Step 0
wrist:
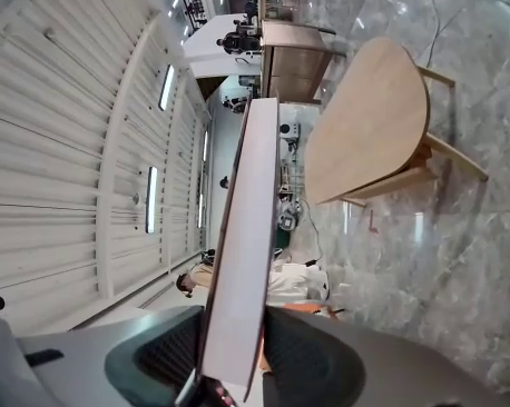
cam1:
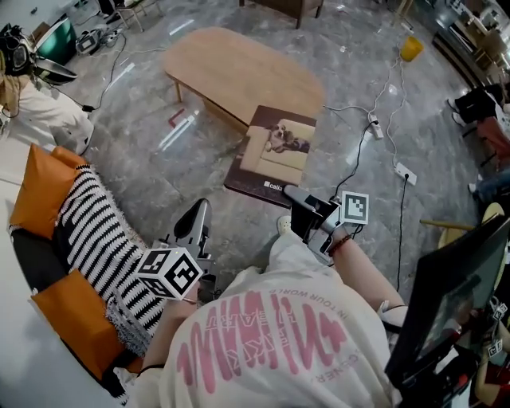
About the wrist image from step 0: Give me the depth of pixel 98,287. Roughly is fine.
1.5 m.
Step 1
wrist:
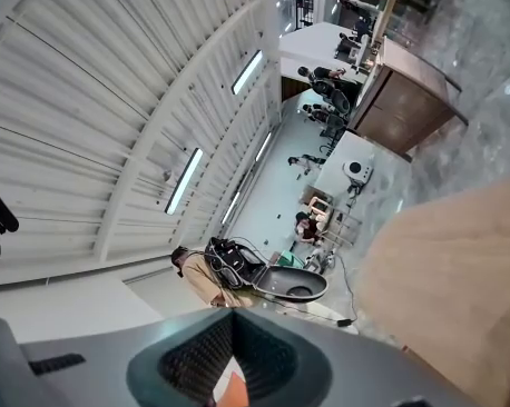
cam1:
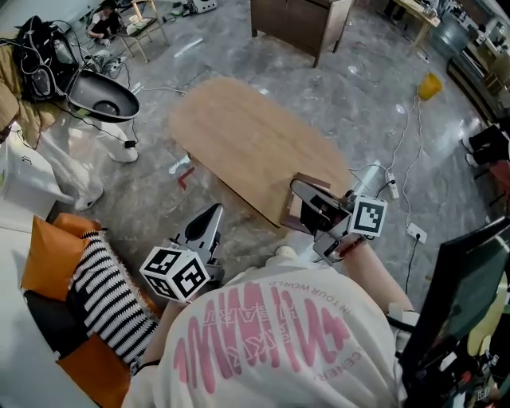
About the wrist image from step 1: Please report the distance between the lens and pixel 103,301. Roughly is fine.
1.2 m.
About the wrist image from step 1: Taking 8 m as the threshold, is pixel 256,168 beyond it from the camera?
No.
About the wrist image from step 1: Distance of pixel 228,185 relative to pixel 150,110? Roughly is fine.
3.2 m.
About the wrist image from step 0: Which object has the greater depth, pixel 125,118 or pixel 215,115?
Pixel 215,115.
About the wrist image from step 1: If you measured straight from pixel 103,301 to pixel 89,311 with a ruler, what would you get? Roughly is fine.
0.2 m.
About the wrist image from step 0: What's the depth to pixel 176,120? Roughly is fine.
3.7 m.
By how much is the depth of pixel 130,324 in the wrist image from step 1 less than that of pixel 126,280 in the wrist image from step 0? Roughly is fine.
0.9 m.
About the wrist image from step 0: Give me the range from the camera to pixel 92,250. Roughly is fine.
1.5 m.
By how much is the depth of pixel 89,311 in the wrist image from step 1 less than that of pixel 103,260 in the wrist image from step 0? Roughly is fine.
0.6 m.
